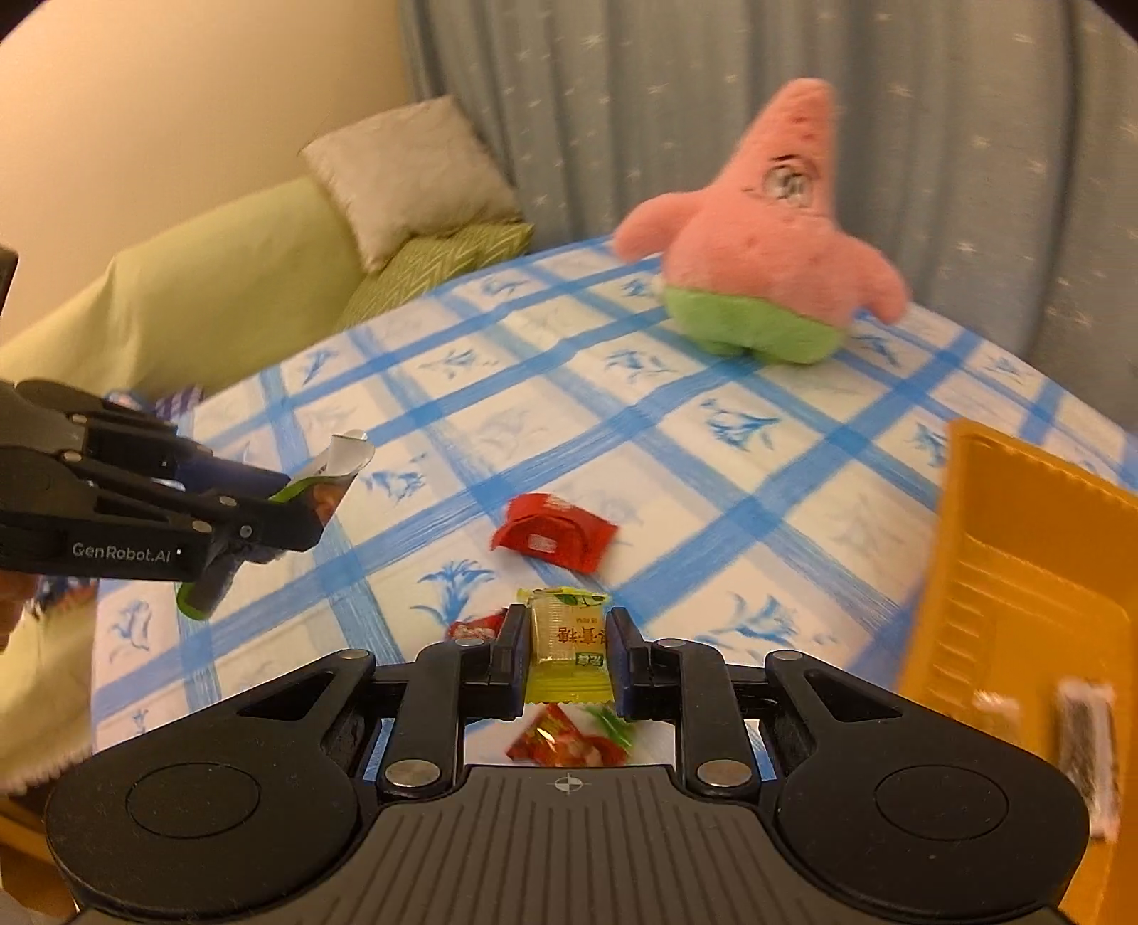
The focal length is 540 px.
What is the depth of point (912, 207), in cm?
51.4
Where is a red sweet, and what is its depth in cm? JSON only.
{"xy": [547, 528], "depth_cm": 29.0}
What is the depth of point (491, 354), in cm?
47.6
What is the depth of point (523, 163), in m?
1.09
